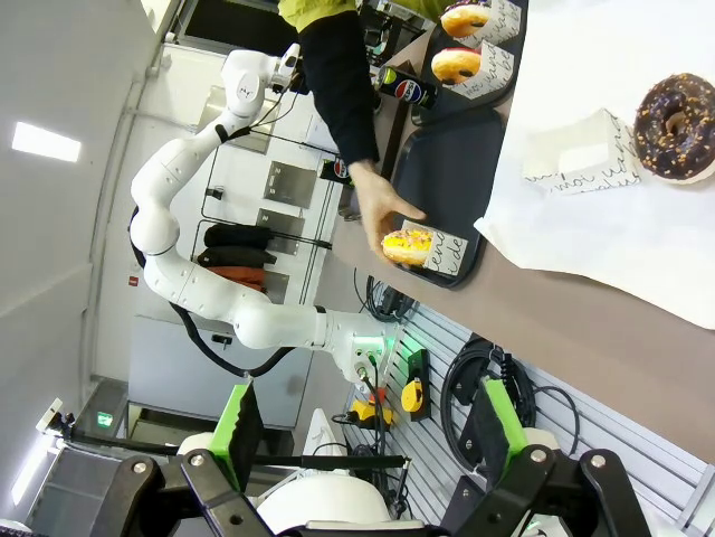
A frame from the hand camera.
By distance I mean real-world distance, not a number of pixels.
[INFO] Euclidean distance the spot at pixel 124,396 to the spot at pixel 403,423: 375.3 centimeters
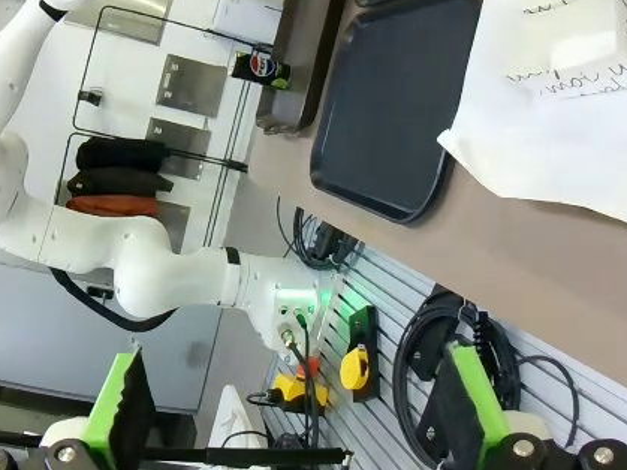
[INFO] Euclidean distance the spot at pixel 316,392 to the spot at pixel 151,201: 325.8 centimeters
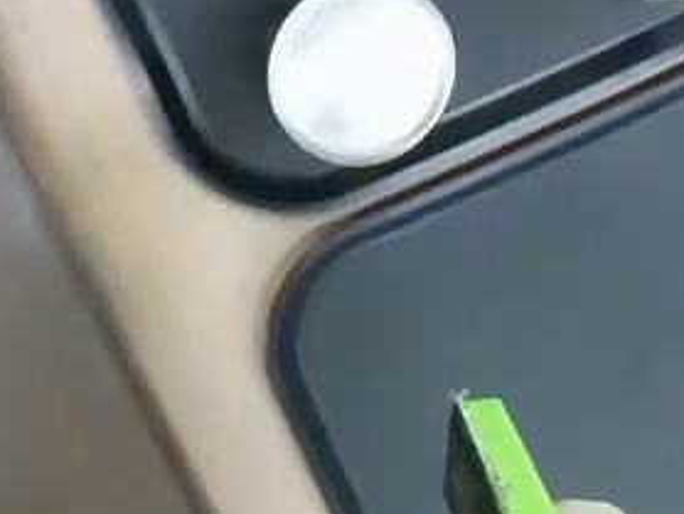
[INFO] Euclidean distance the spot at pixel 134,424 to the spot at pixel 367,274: 12.5 centimeters
